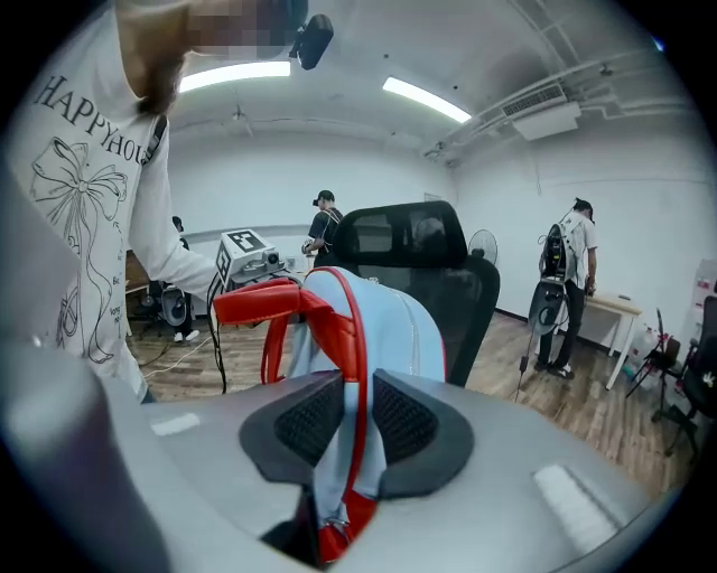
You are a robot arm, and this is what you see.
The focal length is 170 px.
> Order pixel (491, 339) and pixel (487, 318) by distance to the camera: which is closest? Tell me briefly.
Should be pixel (487, 318).
> Let me know whether pixel (486, 234) is farther from the camera than 4 m.
No
> Which of pixel (378, 182) or pixel (419, 280) is the shorter distance from the camera? Tell me briefly.
Pixel (419, 280).
> How far off is pixel (368, 185) from whoever took this picture? Tell me briefly.
Pixel (368, 185) sits about 2.64 m away.
> Along the viewing direction, how far away is pixel (298, 150)? Tell me briefly.
That's 2.20 m.
> what's the real distance pixel (419, 280) to pixel (487, 318)
Tell me briefly.
The distance is about 0.19 m.
